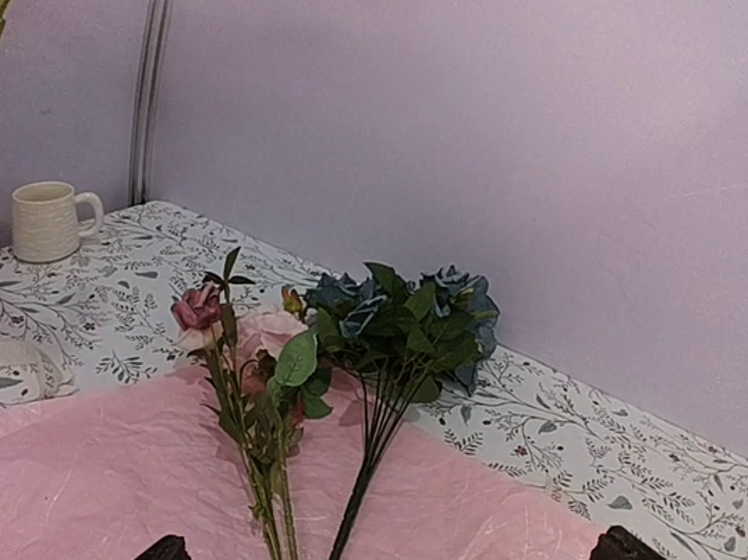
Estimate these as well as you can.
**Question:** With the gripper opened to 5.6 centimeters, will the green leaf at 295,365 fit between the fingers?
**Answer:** yes

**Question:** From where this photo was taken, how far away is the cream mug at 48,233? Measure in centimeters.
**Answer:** 49.6 centimeters

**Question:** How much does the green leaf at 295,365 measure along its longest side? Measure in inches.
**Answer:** 2.0 inches

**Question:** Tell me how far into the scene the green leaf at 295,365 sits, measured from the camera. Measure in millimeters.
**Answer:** 390 millimeters

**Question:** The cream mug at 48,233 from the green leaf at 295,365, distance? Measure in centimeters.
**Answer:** 40.6 centimeters

